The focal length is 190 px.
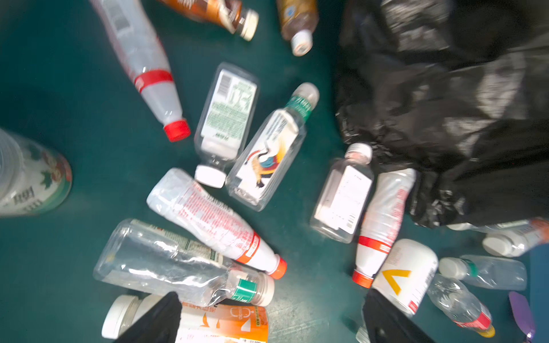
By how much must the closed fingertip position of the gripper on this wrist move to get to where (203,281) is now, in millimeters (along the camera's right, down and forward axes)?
(-78, 54, 129)

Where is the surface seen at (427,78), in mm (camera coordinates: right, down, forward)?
(148, -94, 181)

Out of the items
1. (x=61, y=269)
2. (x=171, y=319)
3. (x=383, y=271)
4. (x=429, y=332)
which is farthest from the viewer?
(x=429, y=332)

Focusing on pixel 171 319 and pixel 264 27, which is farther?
pixel 264 27

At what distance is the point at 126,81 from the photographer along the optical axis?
0.268 meters

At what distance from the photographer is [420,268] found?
0.309 m

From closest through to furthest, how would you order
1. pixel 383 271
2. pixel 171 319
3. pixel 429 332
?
pixel 171 319
pixel 383 271
pixel 429 332

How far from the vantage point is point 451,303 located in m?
0.349

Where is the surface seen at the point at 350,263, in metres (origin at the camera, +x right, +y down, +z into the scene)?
(0.145, 0.135, 0.350)

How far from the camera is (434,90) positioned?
0.599ft

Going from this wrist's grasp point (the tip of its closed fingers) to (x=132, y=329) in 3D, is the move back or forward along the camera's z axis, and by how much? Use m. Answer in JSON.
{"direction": "back", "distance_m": 0.028}

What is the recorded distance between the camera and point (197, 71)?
296 millimetres

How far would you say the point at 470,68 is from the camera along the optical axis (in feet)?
0.512

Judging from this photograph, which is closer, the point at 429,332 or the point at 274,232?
the point at 274,232

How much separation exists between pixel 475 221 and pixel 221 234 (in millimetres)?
369

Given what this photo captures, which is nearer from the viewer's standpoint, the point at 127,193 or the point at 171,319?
the point at 171,319

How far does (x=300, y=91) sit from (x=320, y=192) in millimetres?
160

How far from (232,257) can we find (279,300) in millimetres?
121

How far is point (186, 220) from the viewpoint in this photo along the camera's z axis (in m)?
0.227

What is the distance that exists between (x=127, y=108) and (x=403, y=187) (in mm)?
439

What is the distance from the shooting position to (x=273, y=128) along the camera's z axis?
0.261m

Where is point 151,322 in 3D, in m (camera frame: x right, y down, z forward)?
(-0.044, 0.047, 0.070)

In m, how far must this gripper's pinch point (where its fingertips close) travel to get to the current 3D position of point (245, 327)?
0.187

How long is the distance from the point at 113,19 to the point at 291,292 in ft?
1.351

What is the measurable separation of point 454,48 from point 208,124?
0.258m

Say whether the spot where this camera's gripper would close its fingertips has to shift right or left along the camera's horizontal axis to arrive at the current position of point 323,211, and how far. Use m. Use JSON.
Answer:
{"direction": "right", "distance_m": 0.082}

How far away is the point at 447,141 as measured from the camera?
0.223 m
